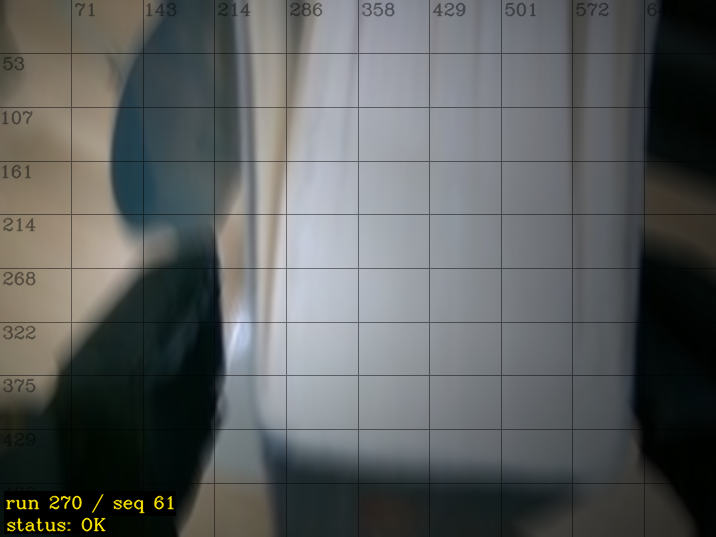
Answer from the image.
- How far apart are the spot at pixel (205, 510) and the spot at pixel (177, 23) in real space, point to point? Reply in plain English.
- It comes to 18.8 cm.
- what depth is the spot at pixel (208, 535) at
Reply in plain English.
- It's roughly 27.1 cm from the lens.
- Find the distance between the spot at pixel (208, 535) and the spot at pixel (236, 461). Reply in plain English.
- roughly 3.0 cm
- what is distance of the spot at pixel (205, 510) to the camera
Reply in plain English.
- The depth is 27.6 cm.
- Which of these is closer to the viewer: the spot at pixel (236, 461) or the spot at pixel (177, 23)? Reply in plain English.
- The nearer one is the spot at pixel (177, 23).
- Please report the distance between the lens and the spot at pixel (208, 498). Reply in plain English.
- Somewhere near 27.8 cm.
